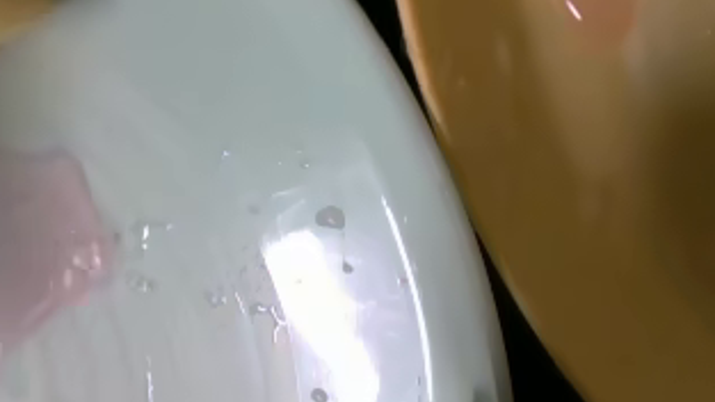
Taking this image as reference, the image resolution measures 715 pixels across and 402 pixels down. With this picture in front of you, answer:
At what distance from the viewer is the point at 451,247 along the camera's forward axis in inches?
3.47

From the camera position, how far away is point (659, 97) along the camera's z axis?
0.079 m

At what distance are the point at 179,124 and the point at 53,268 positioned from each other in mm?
31

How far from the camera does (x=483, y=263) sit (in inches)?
3.44

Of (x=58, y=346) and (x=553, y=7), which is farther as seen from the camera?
(x=58, y=346)

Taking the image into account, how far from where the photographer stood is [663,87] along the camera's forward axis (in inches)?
3.12

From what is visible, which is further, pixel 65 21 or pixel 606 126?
pixel 65 21

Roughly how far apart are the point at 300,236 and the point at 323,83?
0.020 metres

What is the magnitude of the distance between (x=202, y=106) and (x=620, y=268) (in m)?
0.058

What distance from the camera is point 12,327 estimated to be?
0.122 metres

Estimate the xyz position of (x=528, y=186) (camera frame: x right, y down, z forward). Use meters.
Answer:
(0.019, -0.002, 0.082)

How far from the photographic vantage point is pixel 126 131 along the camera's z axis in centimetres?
10.9

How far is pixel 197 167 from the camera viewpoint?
0.105m

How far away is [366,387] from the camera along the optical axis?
10.1cm

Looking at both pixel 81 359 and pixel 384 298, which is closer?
pixel 384 298

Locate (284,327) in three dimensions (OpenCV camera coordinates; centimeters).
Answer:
(-0.9, 1.7, 10.4)

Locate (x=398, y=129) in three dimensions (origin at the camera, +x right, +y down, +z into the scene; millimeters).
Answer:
(5, -9, 89)

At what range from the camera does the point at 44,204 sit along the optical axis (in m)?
0.116

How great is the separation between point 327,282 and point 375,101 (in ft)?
0.082

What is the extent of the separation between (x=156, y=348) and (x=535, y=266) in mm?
59

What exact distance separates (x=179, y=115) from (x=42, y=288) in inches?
1.41
